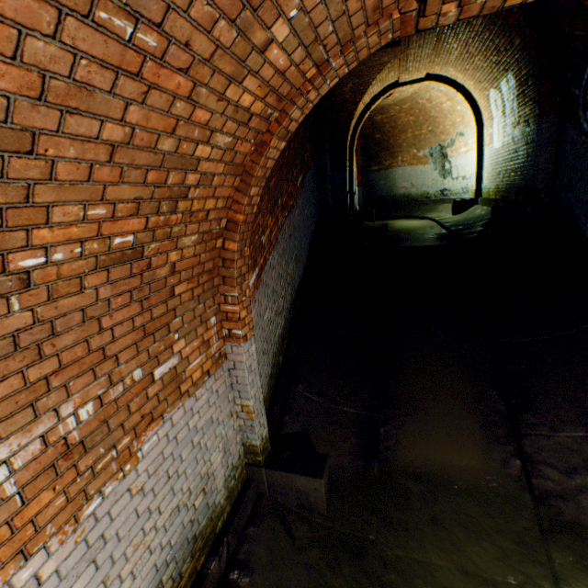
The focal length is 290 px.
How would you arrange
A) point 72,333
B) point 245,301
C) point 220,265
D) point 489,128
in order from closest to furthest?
point 72,333 → point 220,265 → point 245,301 → point 489,128

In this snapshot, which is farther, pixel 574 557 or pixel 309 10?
pixel 574 557

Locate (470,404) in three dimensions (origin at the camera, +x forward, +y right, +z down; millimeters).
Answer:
(4121, 2479, 1552)

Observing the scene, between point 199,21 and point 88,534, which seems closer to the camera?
point 199,21

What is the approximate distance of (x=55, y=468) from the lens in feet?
4.98

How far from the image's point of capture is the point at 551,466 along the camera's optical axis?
3.34 metres

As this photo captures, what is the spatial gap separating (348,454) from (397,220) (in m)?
11.8

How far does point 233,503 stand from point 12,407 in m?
2.69

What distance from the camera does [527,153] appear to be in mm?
6660

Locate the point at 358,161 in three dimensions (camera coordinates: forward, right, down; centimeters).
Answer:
(1480, 326, -668)

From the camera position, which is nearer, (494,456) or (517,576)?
(517,576)

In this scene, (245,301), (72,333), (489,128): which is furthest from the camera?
(489,128)

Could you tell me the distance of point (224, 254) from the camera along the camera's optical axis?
271cm

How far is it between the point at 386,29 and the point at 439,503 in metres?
4.57

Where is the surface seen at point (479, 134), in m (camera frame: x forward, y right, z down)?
(9.80, 6.17, -5.31)

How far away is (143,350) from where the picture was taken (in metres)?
2.02

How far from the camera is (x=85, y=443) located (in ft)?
5.47

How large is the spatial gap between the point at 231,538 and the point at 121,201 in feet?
10.9

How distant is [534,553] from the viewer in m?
2.98

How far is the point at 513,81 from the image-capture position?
6953mm

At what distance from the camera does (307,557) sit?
10.2 feet

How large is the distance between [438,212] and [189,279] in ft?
41.7

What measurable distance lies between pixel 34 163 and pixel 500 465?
4.94 metres
